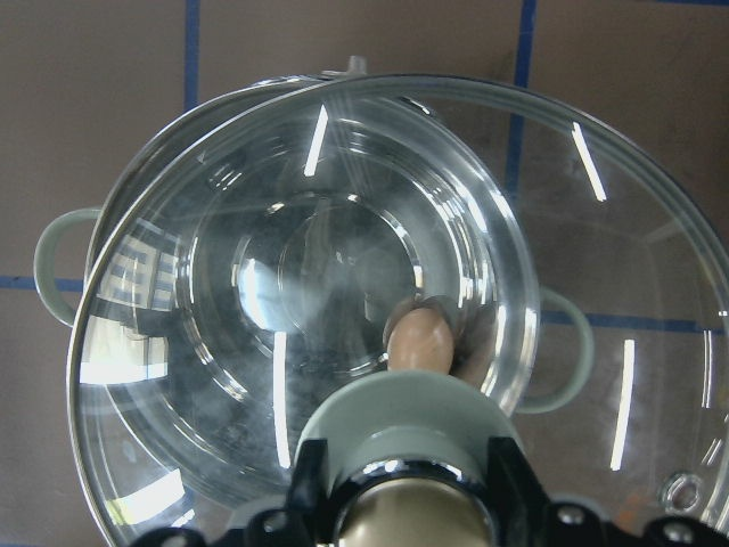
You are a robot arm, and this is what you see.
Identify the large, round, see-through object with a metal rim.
It is a glass lid.
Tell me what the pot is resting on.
The pot is resting on a brown tiled surface with blue lines.
How much distance separates the camera from the spot at (284,489)? Give it in cm.
26.5cm
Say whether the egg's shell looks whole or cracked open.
The egg's shell looks whole.
